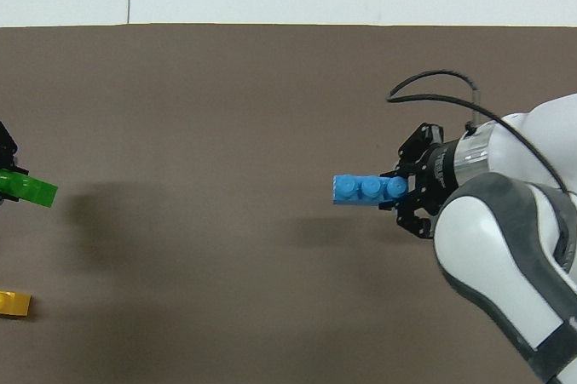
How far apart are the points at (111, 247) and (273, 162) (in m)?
0.267
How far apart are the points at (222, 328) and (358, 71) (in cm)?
43.6
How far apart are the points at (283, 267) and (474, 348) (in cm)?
30.3
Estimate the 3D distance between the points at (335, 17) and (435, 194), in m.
0.433
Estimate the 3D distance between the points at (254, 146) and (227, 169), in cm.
5.4
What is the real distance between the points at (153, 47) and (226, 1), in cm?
13.3
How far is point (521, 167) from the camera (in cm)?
51.9
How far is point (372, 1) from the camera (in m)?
0.911
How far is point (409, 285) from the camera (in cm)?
85.4
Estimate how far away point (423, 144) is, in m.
0.690
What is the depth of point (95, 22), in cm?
90.7
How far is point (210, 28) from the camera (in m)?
0.891
